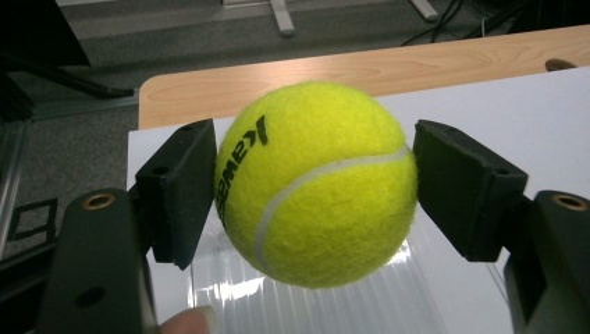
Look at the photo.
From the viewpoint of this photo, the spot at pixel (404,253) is 9.4 in away.
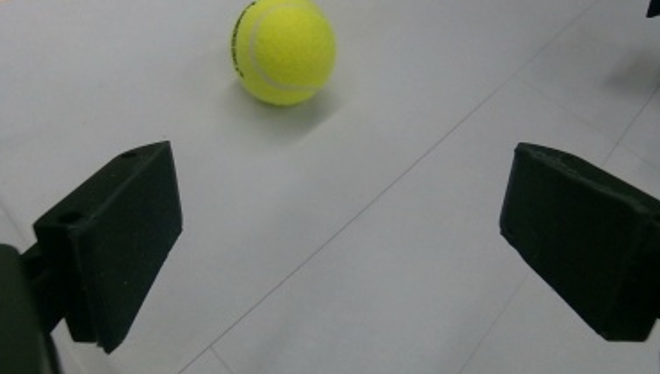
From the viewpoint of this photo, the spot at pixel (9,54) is 9.9 in away.
